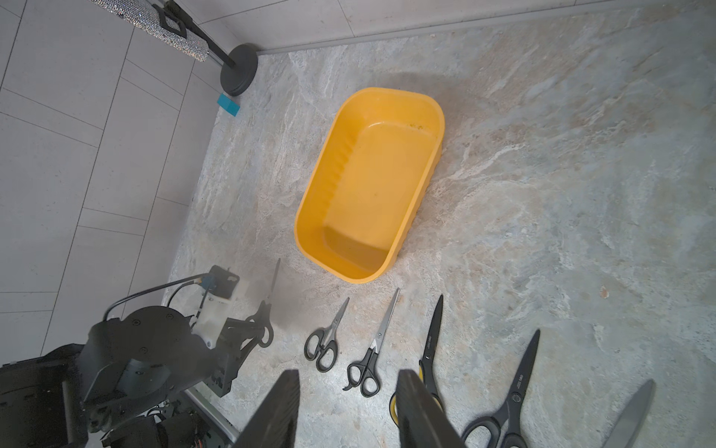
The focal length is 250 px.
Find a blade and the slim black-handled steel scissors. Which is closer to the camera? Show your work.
Blade: pixel (389, 313), depth ≈ 37.4 cm
Slim black-handled steel scissors: pixel (508, 413), depth ≈ 28.9 cm
Comparison: 28.9 < 37.4
Answer: slim black-handled steel scissors
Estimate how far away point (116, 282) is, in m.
0.630
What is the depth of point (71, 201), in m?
0.543
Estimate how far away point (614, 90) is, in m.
0.289
